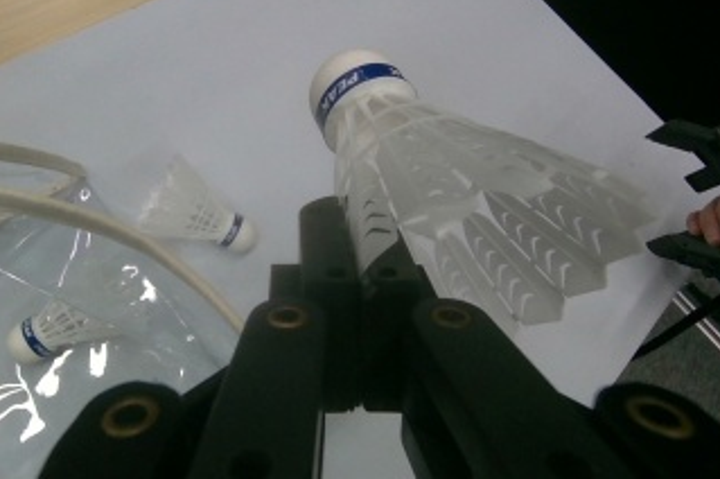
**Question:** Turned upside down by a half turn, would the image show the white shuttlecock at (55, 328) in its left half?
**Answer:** no

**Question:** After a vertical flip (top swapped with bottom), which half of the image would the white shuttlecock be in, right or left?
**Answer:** left

